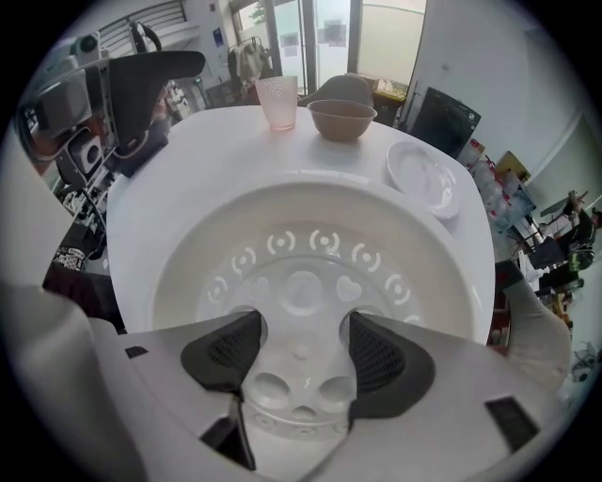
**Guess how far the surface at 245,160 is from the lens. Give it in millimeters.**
259 mm

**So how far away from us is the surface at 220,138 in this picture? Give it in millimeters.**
309 mm

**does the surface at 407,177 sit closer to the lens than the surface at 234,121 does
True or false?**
true

